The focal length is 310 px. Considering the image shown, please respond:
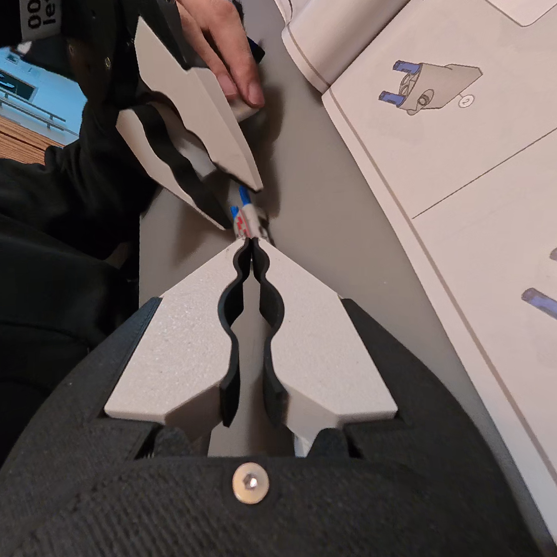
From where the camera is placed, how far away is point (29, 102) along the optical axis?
3417mm

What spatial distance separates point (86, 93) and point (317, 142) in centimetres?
15.8

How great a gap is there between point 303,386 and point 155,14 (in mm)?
176

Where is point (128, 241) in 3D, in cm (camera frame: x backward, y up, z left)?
(-37.9, 4.8, 19.5)

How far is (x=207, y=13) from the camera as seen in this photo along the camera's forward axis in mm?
169

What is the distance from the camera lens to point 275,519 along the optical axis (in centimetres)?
4.7

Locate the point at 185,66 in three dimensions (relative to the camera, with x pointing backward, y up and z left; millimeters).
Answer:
(-142, 103, 46)

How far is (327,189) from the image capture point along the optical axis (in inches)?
5.94

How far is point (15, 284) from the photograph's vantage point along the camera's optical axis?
251mm

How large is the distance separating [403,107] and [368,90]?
0.024m

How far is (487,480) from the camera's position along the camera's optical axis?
2.32 inches

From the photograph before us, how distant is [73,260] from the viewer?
30.1 cm

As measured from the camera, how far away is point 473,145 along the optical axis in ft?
0.352

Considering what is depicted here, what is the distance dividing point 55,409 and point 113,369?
0.51 inches

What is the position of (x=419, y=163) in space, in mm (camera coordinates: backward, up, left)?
(-119, 43, -52)

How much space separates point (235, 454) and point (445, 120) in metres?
0.168

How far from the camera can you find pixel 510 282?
3.64 inches
